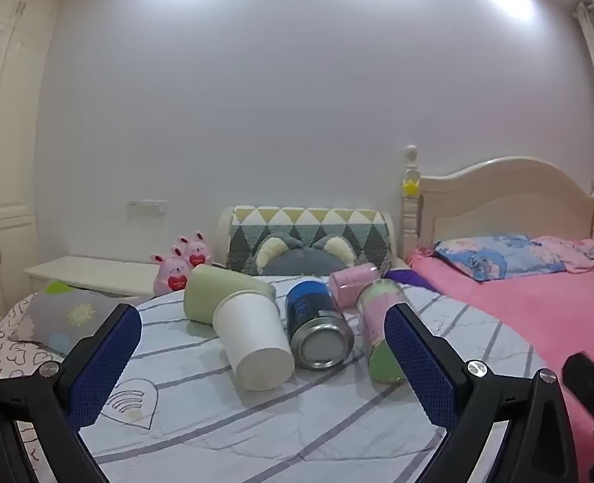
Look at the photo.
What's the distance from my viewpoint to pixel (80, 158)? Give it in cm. 130.9 cm
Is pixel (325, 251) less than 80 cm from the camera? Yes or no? no
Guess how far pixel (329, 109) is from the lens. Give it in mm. 1251 mm
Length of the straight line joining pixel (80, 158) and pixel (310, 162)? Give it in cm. 131.0 cm
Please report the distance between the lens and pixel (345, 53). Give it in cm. 119.5 cm
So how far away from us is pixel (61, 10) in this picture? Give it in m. 1.087 m
